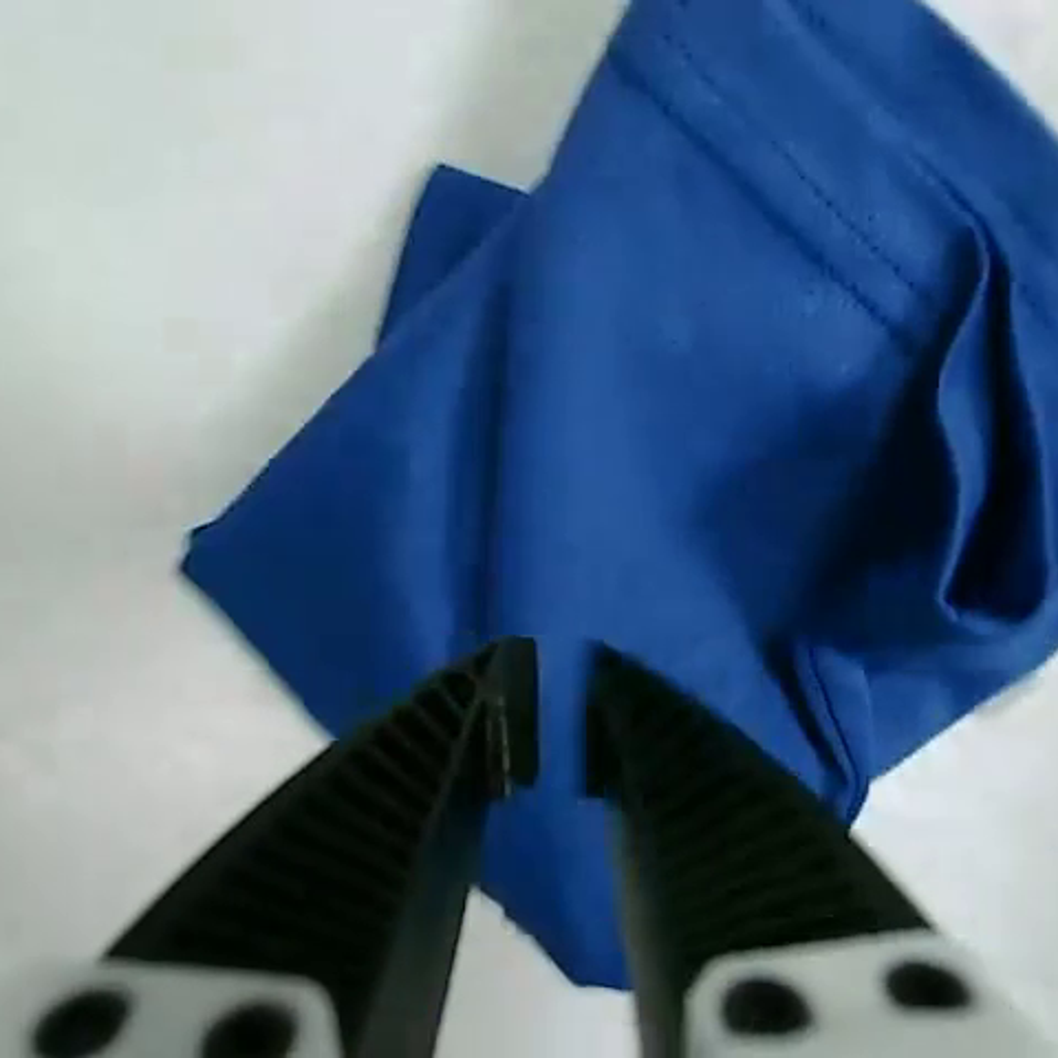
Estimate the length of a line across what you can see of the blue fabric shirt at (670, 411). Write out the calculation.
True size ≈ 15.2 cm
Endpoints: (469, 176), (941, 727)
Size in pixels = √((941 - 469)² + (727 - 176)²) = 726 px
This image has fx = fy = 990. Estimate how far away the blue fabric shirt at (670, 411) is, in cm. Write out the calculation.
Depth = focal length · true size / size in pixels = 990 · 15.2 / 726 = 20.7 cm
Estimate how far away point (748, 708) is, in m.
0.215
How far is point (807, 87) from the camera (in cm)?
18.6
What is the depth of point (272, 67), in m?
0.193
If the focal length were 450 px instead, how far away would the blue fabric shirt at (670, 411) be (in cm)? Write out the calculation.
Depth = focal length · true size / size in pixels = 450 · 15.2 / 726 = 9.4 cm
